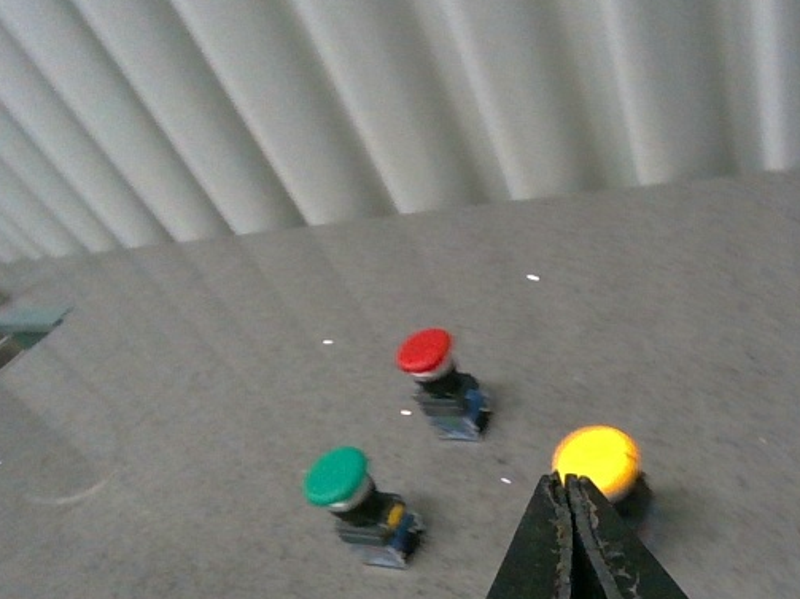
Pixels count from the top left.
Would it be wrong to deny that the red button at pixel [423, 351] is to the left of the yellow cap at pixel [601, 455], from the camera's perspective? Answer: Yes.
In the camera view, does sliding the red button at pixel [423, 351] toward the yellow cap at pixel [601, 455] mean moving it right or left? Answer: Right.
If you slide a card upward over the picture from the bottom, which of the red button at pixel [423, 351] or the green button at pixel [336, 475] disappears sooner? Answer: The green button.
